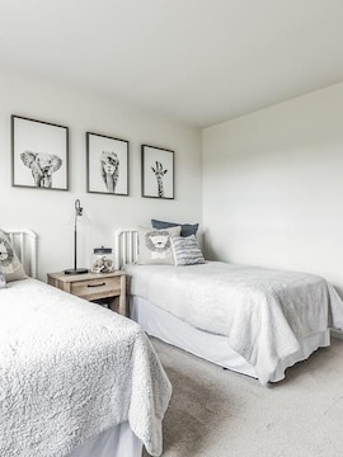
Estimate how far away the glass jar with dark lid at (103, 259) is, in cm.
317.8
